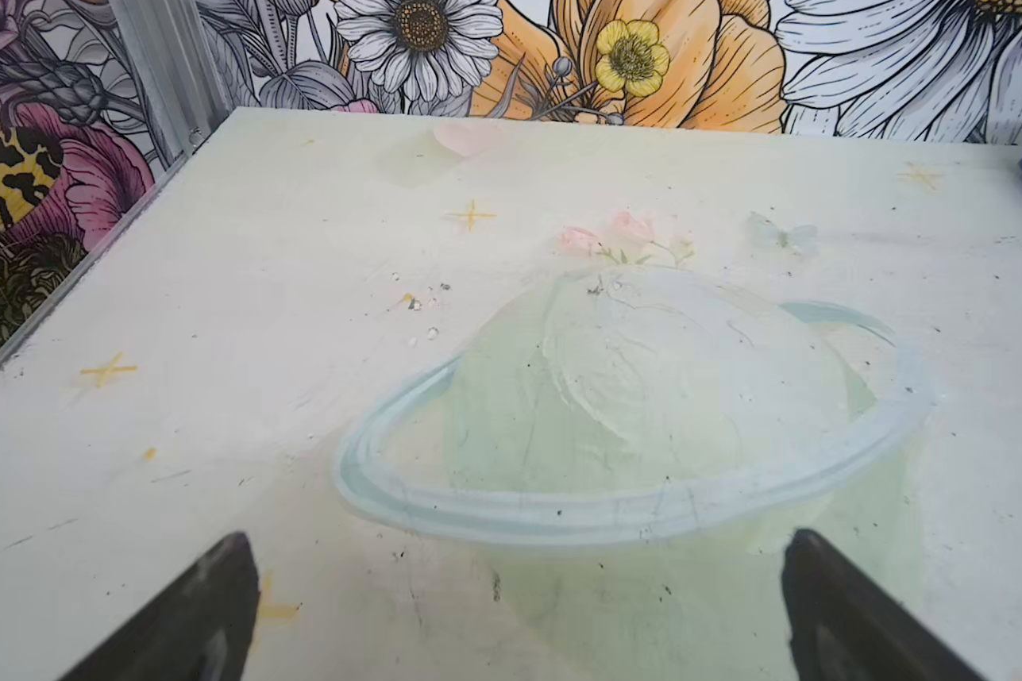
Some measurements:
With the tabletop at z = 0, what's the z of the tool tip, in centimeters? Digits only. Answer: 10.1
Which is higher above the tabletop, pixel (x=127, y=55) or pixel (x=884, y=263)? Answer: pixel (x=127, y=55)
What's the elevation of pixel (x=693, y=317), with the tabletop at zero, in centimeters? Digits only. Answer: 0.0
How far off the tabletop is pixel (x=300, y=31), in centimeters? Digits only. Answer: 4.5
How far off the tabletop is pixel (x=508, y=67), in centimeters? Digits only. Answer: 2.8
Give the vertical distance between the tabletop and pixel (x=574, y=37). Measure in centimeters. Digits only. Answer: 5.3
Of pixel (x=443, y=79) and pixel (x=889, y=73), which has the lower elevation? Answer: pixel (x=443, y=79)
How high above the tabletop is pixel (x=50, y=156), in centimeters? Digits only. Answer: 1.8
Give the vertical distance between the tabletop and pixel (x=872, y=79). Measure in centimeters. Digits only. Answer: 3.8
